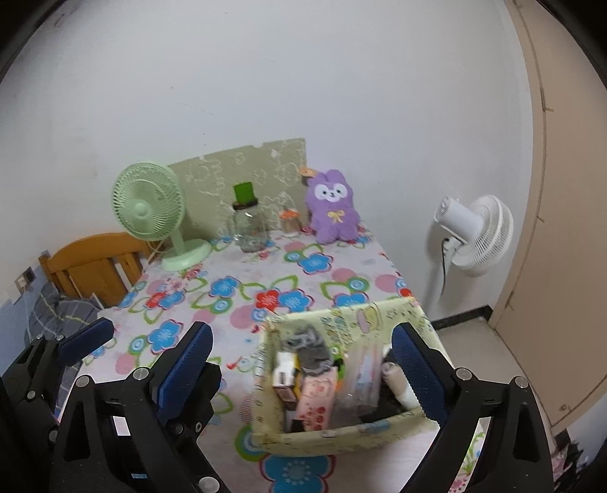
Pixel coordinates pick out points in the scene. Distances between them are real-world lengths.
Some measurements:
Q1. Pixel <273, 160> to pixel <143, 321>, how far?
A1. Close to 56.3 cm.

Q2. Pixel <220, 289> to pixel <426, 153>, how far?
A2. Close to 75.3 cm.

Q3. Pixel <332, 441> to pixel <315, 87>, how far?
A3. Close to 75.8 cm.

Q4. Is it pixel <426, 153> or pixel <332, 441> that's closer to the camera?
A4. Pixel <332, 441> is closer.

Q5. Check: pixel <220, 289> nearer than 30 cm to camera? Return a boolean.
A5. false

